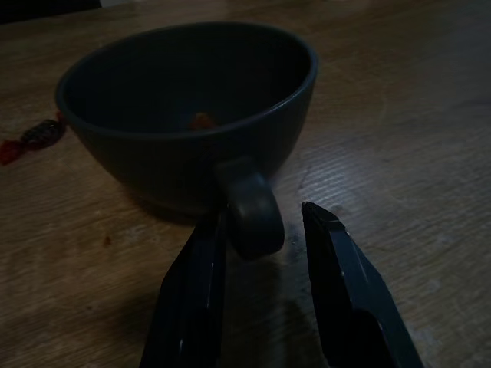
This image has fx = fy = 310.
the handle width (real) = 1.5 cm
length estimate for the handle = 3.1 cm
nearest pick (the handle, the dark cup) = the handle
